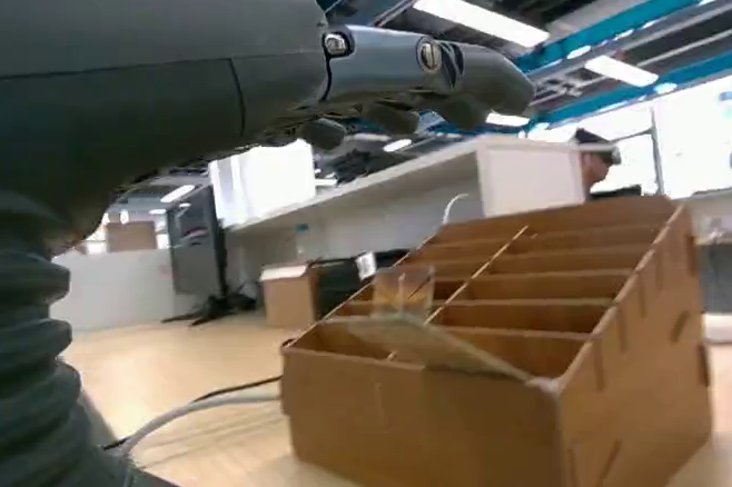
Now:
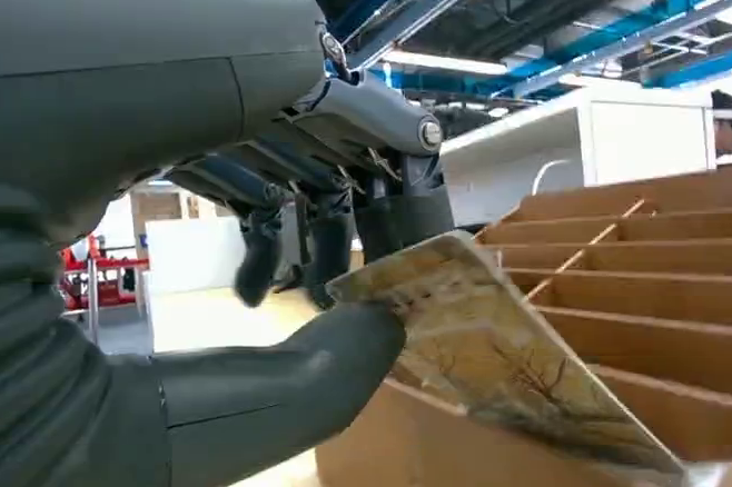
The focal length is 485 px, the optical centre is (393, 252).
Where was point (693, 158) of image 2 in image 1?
[568, 190]
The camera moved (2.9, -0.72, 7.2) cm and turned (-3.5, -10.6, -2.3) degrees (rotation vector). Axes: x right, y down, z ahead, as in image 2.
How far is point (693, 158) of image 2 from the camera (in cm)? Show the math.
Match in image 1: (568, 190)
Lens distortion: small
Corrected for the turn = (568, 190) rotated by (3.5, 10.6, 2.3) degrees = (684, 162)
Parallax in x = 684 - 693 = -9 px, too small to triangulate
Estimated depth ≈ 57.7 cm
